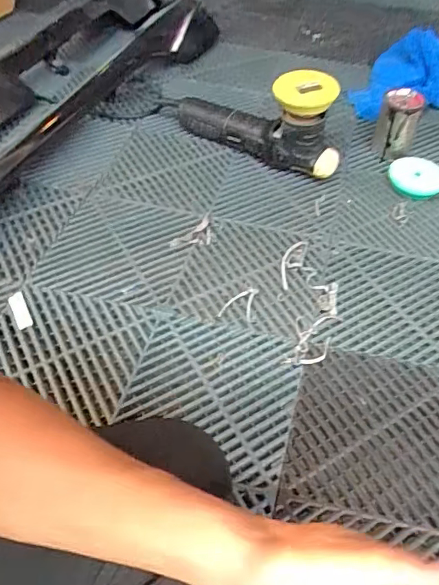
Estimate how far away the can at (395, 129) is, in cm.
86.1
